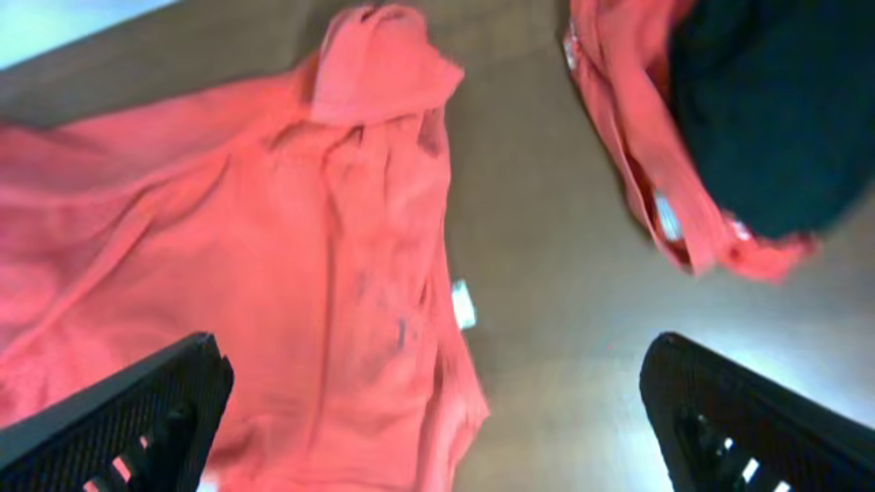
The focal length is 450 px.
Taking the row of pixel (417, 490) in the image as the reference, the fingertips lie above it.
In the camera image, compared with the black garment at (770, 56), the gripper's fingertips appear lower.
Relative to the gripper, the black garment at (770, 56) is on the right.
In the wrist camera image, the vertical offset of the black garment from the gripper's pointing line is 6.4 centimetres up.
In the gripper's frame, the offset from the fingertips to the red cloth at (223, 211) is 21.0 centimetres to the left, 8.0 centimetres down and 33.9 centimetres forward.
